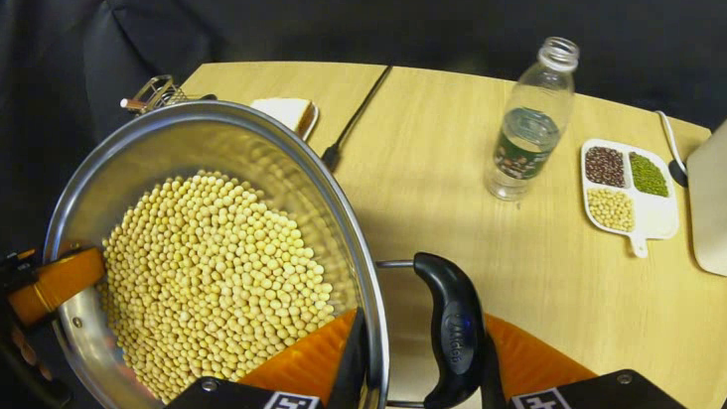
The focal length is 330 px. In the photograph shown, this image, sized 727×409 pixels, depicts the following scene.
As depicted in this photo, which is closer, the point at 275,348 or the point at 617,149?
the point at 275,348

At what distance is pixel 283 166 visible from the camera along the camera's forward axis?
194mm

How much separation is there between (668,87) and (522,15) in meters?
0.329

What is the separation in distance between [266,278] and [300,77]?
19.60 inches

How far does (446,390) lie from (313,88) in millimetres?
557

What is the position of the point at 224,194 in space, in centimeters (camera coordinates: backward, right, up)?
(-23.1, -10.8, 0.7)

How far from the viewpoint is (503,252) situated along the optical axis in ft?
1.102

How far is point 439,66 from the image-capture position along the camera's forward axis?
532mm

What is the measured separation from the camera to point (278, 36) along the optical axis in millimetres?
569

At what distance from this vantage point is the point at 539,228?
13.33 inches

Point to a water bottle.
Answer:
(530, 120)

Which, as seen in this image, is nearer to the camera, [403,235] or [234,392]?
[234,392]

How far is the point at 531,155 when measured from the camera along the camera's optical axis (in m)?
0.273

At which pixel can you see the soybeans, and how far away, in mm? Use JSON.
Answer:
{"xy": [211, 279], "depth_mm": 205}

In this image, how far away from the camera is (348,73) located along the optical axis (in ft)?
1.803

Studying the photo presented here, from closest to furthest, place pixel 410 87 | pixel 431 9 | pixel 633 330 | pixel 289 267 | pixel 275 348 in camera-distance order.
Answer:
1. pixel 275 348
2. pixel 289 267
3. pixel 633 330
4. pixel 431 9
5. pixel 410 87

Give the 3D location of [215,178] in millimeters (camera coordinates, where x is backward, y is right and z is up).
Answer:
(-234, -119, 21)

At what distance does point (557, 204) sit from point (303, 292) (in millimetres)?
326

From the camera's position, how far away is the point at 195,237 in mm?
222

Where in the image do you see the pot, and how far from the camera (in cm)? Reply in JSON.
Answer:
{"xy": [190, 136], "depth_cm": 20.1}
